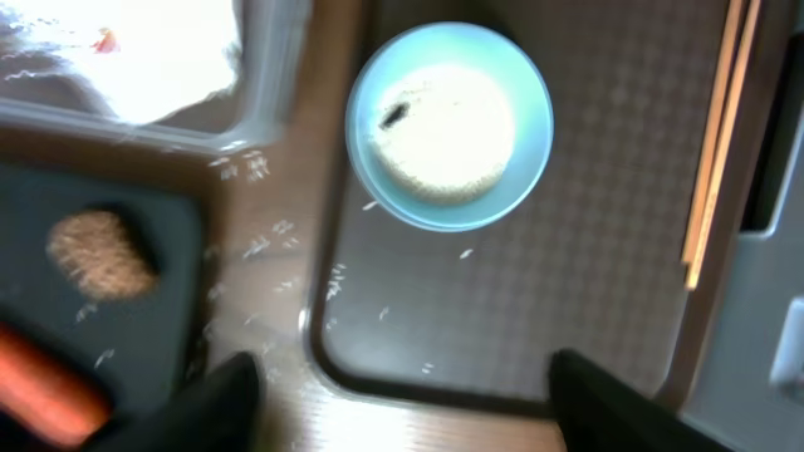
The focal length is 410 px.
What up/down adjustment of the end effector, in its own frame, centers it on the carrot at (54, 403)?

down 14.6 centimeters

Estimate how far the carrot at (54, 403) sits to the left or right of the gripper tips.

left 22.6 centimeters

